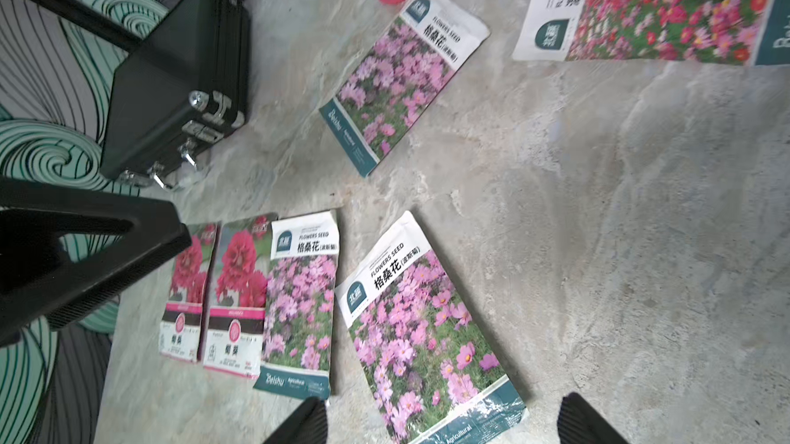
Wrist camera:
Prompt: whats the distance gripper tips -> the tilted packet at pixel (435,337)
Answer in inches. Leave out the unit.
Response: 5.7

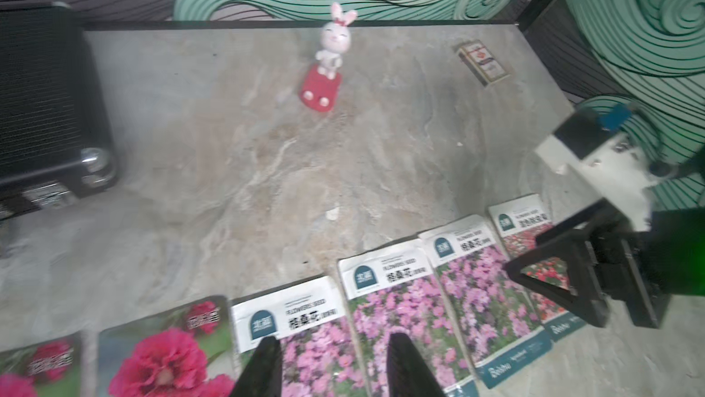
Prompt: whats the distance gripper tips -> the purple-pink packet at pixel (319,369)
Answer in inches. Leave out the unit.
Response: 9.4

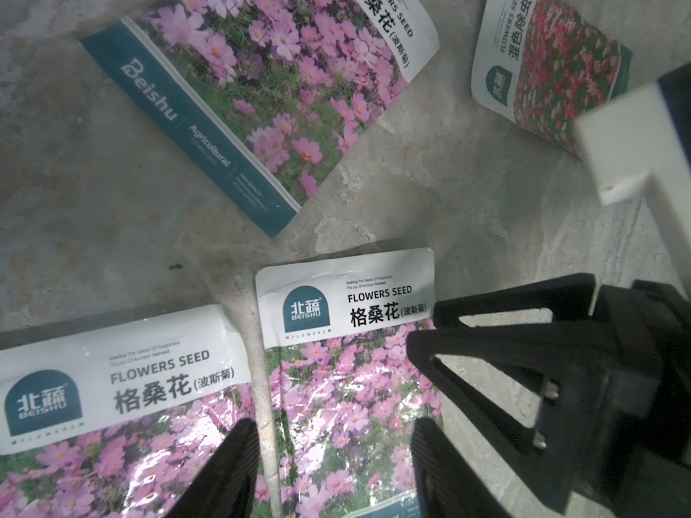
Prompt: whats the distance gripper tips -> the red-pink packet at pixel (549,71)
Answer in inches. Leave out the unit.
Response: 11.4

